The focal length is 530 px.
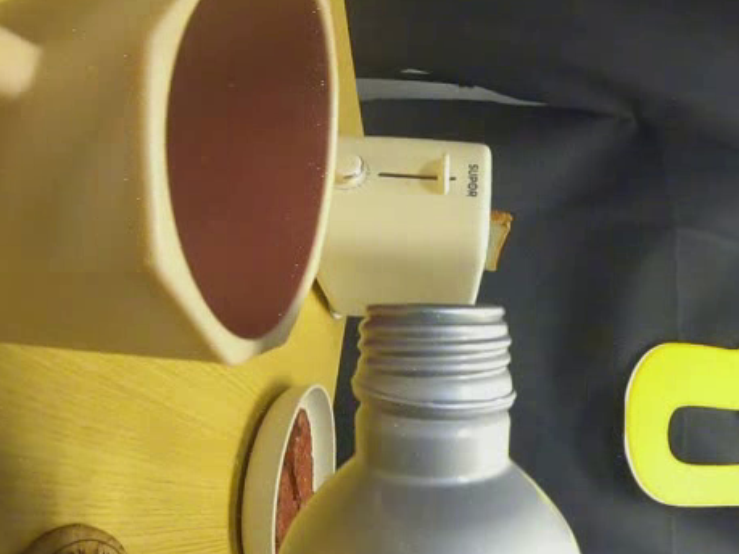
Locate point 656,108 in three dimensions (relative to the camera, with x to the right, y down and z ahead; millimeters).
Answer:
(546, -418, 900)

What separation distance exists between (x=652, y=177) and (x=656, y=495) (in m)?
0.649

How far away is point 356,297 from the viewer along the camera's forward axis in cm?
50.4

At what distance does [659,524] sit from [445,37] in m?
0.970

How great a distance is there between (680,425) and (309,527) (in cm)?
75.1

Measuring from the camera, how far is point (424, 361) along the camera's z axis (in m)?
0.087

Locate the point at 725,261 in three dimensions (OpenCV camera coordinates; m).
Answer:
(0.624, -0.065, 0.792)

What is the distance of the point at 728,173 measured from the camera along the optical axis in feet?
2.958

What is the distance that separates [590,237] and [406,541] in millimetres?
824

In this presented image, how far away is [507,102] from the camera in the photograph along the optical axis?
0.971 m

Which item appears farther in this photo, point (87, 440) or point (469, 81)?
point (469, 81)

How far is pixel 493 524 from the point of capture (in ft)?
0.256

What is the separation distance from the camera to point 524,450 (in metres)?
0.641

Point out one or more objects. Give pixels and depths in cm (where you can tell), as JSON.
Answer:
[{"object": "small white dish", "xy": [288, 479]}, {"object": "large cream cup", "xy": [70, 153]}, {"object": "silver metal bottle", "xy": [427, 541], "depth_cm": 7.5}, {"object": "white appliance", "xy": [408, 223], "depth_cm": 41.0}]

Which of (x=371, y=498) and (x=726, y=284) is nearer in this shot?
(x=371, y=498)

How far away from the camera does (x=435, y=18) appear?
0.827m

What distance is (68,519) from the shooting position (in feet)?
0.392
